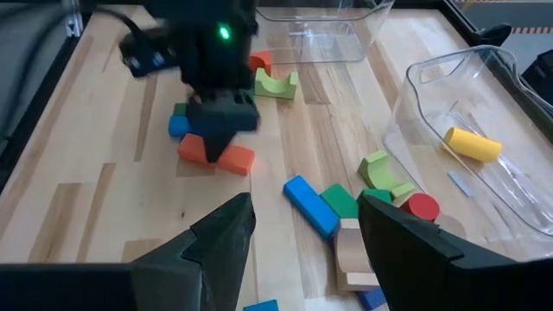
Query: Putting the yellow block near [471, 145] and the orange block near [260, 59] in a lunchbox without changing their sideways order in the image, on which side does the orange block near [260, 59] end up: left or right?
Result: Left
Query: Scanning the image left to right, which of the orange block near [260, 59] or the yellow block near [471, 145] would the arm reach last?
Result: The yellow block
